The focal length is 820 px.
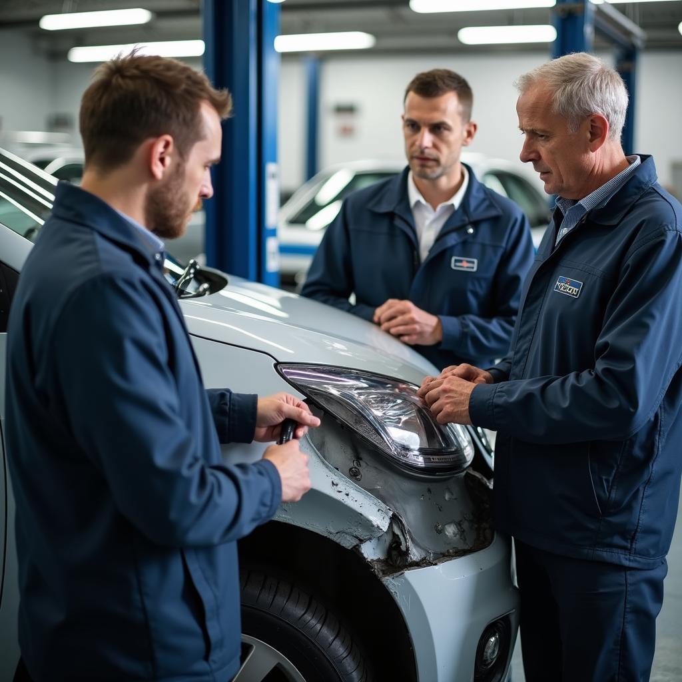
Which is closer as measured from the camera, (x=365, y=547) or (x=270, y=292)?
(x=365, y=547)

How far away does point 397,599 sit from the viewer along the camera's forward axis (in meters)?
1.84

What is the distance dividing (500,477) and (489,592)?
27 centimetres

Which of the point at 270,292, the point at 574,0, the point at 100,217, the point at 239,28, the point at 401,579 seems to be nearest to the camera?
the point at 100,217

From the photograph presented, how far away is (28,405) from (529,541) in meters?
1.23

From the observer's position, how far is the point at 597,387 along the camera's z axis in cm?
173

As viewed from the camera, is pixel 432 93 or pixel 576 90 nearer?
pixel 576 90

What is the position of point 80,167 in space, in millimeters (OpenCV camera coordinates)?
(-2787, -1855, 8719)

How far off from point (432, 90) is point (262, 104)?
1.17m

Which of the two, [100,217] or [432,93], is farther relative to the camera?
[432,93]

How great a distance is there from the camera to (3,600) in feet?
5.87

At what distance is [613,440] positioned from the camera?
1.82 m

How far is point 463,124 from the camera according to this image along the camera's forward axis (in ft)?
9.55

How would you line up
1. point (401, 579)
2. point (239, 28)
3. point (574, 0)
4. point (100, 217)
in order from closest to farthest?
1. point (100, 217)
2. point (401, 579)
3. point (239, 28)
4. point (574, 0)

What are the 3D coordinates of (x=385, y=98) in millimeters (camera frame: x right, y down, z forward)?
(969, -5232, 17578)

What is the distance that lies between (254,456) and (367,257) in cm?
128

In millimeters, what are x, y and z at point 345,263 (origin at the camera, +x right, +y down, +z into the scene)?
(16, -281, 2957)

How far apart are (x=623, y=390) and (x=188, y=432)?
95 cm

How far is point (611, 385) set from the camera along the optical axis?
1708 millimetres

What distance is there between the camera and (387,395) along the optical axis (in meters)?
1.94

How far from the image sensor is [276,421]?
5.39ft

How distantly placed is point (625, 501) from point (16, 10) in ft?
54.4

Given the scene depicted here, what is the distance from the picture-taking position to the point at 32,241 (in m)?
1.90
